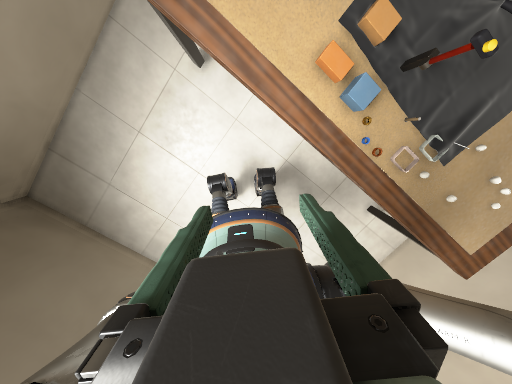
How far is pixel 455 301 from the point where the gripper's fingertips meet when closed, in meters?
0.34

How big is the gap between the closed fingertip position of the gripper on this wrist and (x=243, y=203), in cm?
139.0

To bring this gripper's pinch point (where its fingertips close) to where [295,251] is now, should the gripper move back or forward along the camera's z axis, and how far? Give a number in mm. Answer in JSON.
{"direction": "back", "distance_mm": 121}

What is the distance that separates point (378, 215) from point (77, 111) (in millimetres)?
2384

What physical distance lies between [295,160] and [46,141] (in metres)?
1.80

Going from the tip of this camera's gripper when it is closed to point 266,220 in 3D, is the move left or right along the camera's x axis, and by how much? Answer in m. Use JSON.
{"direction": "right", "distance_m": 0.033}

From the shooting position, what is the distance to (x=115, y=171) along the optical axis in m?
1.40

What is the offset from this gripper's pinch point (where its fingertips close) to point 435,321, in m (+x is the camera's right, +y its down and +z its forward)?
(0.263, 0.175, 0.098)

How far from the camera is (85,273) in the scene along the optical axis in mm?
1258

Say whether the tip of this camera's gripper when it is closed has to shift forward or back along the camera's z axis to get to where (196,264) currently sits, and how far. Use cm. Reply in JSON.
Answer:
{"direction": "back", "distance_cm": 12.1}

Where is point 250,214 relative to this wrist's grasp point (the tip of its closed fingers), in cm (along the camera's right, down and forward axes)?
(-1.7, 5.6, 40.1)

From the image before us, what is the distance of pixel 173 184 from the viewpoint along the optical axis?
1.46 metres

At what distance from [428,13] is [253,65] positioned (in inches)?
22.73

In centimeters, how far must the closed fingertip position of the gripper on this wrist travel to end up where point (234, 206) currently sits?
140.4

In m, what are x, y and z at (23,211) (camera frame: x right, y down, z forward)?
(-1.684, 0.141, 1.315)

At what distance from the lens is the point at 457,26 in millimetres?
584

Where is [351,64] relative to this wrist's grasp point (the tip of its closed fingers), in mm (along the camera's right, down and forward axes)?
(301, -416, 403)

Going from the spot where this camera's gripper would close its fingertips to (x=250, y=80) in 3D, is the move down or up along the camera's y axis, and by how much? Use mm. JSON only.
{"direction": "up", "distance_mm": 392}

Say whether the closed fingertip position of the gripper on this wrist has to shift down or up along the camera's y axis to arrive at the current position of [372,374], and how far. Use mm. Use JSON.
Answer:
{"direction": "down", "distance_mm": 25}

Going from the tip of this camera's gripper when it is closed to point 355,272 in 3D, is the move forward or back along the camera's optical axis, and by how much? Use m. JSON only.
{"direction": "back", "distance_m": 0.090}
